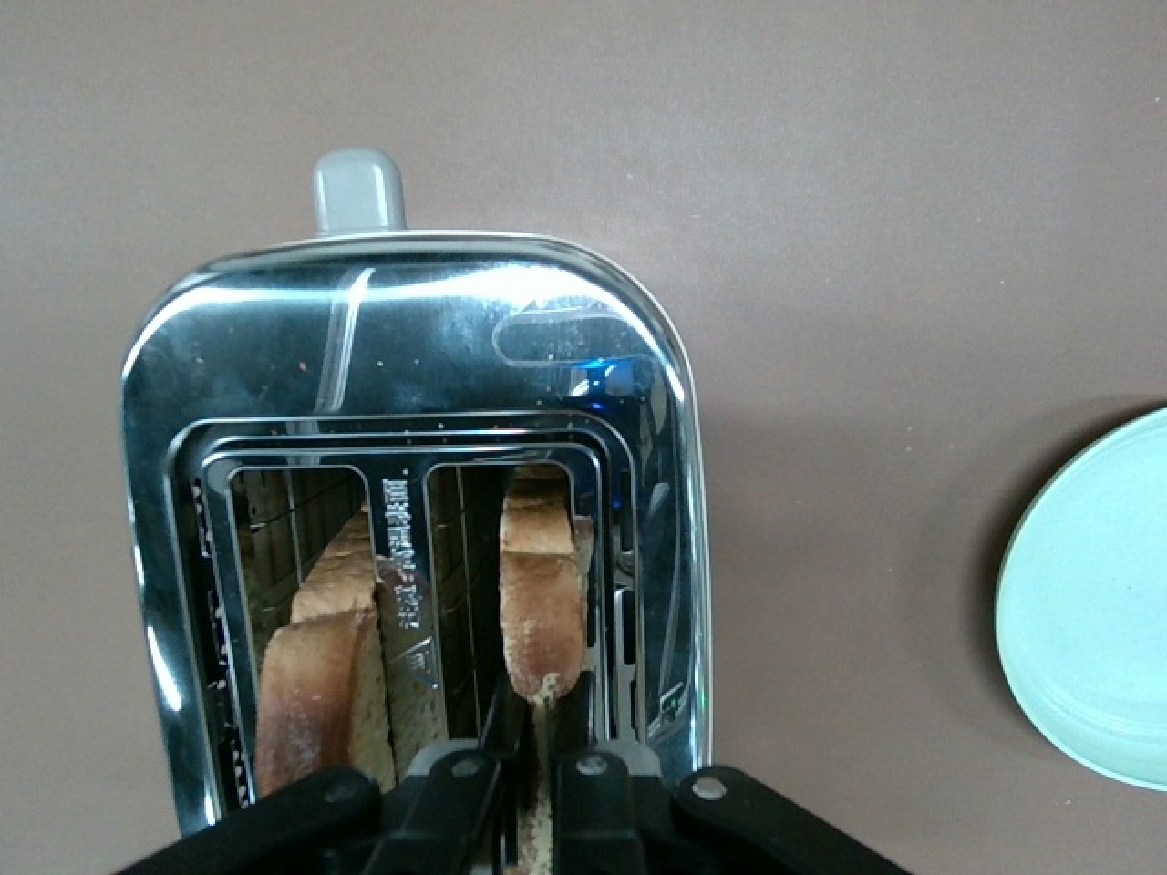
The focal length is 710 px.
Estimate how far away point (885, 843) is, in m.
0.390
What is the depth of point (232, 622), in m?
0.188
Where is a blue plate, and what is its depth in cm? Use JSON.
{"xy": [1084, 575], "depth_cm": 34.7}
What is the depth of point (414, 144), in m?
0.333
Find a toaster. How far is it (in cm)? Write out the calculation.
Location: (371, 365)
Opposite edges: (130, 507), (699, 444)
Size in pixels = sqrt((699 - 130)^2 + (507 - 444)^2) = 572 px
True size: about 14.8 cm
Depth = focal length * true size / size in pixels = 710 * 14.8 / 572 = 18.4 cm
